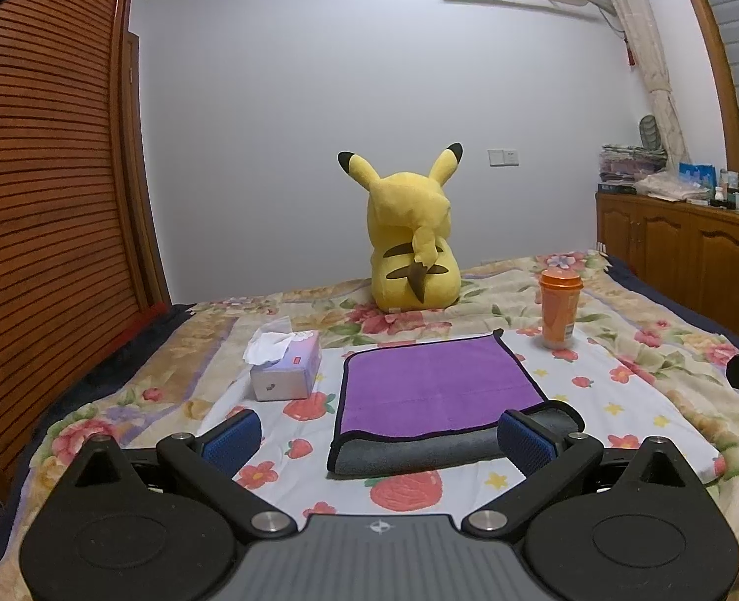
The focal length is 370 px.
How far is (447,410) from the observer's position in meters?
0.48

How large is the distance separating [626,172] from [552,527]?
2142 millimetres

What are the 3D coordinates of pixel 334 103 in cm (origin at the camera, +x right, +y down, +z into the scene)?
(-18.9, -102.6, 171.2)

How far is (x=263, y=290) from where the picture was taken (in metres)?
1.99

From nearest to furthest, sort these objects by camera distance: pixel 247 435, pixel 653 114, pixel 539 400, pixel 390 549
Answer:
pixel 390 549
pixel 247 435
pixel 539 400
pixel 653 114

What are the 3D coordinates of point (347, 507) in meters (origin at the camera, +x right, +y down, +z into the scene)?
(-0.025, 0.211, 0.334)

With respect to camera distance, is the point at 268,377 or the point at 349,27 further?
the point at 349,27

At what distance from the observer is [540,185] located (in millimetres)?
1831

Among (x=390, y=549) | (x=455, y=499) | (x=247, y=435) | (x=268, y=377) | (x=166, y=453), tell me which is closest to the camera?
(x=390, y=549)

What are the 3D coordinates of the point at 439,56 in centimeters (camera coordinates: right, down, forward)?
(36.0, -132.3, 163.4)

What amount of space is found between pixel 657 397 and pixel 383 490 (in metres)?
0.42

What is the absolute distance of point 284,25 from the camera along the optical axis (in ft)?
5.12

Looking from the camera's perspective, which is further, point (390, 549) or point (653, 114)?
point (653, 114)

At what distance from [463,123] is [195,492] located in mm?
2019

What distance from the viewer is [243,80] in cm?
164.8

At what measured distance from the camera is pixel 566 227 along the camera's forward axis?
1.90 meters

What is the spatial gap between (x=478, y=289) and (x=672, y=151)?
1.51 metres

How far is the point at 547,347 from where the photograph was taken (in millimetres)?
625

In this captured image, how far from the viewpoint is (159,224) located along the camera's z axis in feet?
6.10

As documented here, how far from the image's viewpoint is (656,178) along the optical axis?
1.33 meters

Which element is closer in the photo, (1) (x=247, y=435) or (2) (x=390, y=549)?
(2) (x=390, y=549)

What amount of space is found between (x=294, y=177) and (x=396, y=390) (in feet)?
5.11

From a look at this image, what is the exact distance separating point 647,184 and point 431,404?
171.1cm
